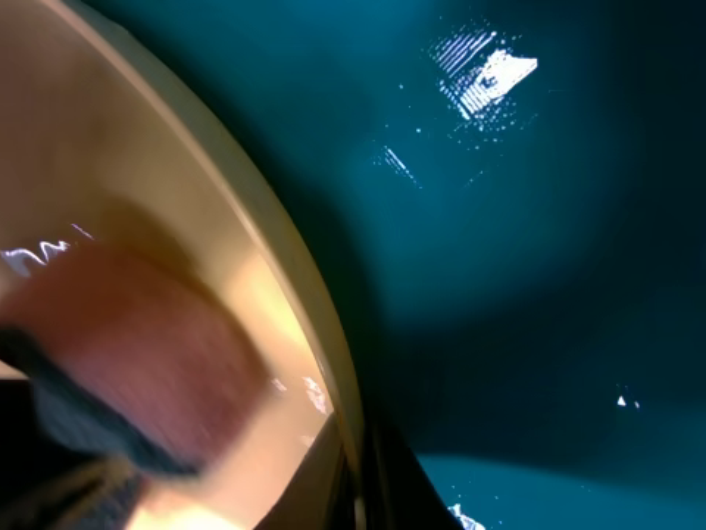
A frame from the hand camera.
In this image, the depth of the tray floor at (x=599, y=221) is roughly 0.07 meters.
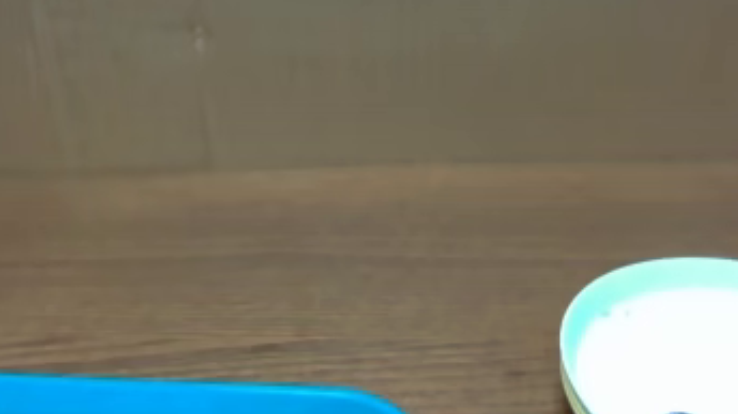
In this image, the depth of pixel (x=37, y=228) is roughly 0.55 meters.
